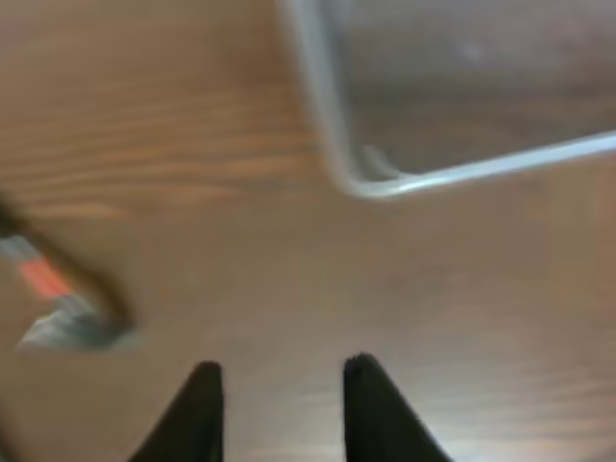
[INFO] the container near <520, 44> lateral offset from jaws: right 138 mm
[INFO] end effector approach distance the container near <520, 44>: 260 mm
